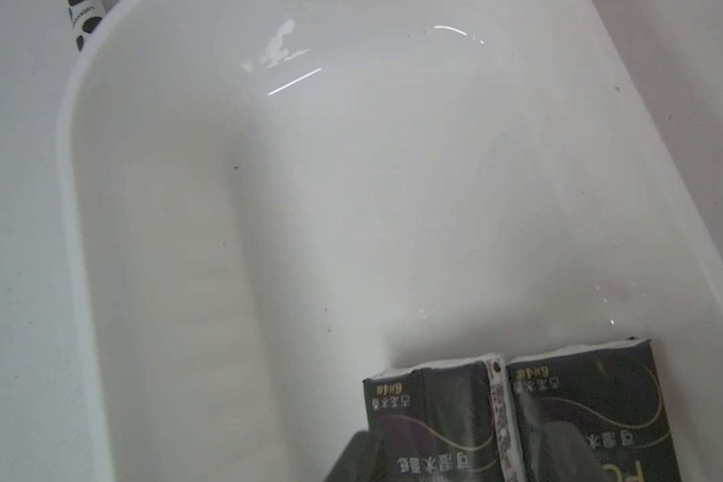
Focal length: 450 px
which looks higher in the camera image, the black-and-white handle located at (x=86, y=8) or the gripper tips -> the black-and-white handle located at (x=86, y=8)
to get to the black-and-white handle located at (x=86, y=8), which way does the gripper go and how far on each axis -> left by 17.9 cm, up by 5.9 cm and forward by 18.1 cm
